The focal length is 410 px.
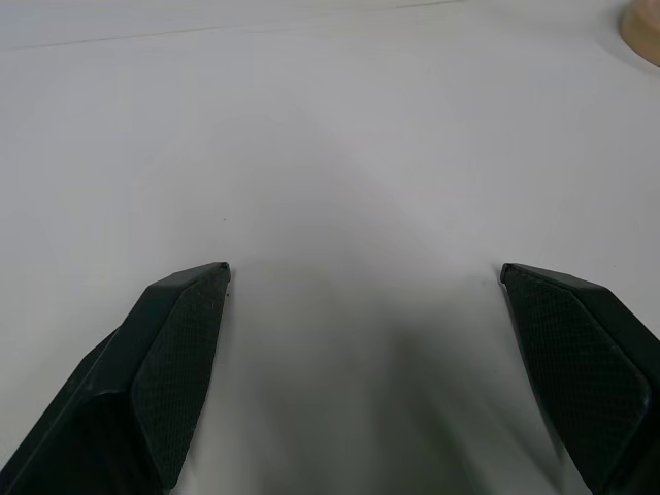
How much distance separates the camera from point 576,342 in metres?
0.069

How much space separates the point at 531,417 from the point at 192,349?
0.071 meters

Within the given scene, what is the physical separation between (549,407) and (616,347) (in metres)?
0.022

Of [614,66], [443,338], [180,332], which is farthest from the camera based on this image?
[614,66]

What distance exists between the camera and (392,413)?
0.086 m

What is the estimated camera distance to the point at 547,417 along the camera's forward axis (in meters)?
0.085

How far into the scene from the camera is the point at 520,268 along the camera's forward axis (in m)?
0.089

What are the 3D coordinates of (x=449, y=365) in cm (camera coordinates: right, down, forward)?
(2.7, 2.6, 9.2)

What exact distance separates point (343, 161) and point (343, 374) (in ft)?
0.235

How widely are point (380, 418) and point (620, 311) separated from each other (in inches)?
1.92

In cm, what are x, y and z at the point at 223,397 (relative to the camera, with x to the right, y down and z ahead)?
(-2.3, 3.2, 8.7)

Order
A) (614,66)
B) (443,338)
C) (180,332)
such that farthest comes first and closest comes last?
(614,66) → (443,338) → (180,332)

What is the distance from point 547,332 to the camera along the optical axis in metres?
0.078

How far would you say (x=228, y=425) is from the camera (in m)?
0.083

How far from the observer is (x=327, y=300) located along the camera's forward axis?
3.98 inches

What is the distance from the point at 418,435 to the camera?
8.3 cm

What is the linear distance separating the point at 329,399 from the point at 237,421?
1.9cm

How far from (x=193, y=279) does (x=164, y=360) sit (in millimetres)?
18

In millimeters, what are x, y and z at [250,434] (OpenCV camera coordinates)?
(-16, 38, 82)

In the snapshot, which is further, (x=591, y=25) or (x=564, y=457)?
(x=591, y=25)

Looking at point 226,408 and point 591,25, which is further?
point 591,25

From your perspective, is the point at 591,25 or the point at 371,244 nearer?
the point at 371,244

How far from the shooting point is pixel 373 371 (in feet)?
0.298
